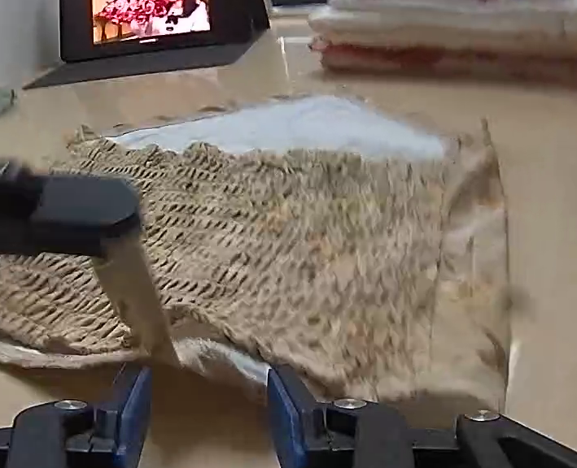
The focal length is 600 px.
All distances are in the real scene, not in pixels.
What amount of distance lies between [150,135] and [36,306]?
233 mm

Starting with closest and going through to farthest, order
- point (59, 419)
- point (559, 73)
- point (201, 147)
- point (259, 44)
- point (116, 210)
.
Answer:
1. point (59, 419)
2. point (116, 210)
3. point (201, 147)
4. point (559, 73)
5. point (259, 44)

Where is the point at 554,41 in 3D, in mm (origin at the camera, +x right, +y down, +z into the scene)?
(234, -163, 468)

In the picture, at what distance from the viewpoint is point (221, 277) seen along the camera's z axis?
28.2 centimetres

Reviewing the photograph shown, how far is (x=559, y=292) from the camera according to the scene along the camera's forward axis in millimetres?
245

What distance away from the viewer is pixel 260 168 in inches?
15.11

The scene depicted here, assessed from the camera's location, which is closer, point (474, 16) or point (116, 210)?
point (116, 210)

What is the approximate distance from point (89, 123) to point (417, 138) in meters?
0.310

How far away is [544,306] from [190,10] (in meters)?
0.663

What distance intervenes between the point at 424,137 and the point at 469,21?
6.36 inches

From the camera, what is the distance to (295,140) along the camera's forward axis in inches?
16.63

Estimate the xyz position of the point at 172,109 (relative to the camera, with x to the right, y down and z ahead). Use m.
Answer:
(-0.105, -0.115, 0.539)

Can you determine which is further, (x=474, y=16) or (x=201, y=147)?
(x=474, y=16)

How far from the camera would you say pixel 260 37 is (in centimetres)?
77.0

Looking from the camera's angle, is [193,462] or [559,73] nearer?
[193,462]

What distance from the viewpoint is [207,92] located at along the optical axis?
57.3 centimetres

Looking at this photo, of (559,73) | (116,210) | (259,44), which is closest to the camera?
(116,210)

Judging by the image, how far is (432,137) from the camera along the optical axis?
0.404 meters

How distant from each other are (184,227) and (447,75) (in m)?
0.312

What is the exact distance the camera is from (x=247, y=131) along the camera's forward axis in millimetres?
455

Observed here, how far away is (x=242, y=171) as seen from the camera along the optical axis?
1.257ft

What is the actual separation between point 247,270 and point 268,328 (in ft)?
0.166

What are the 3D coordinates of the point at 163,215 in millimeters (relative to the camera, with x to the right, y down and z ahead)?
(-71, -11, 343)
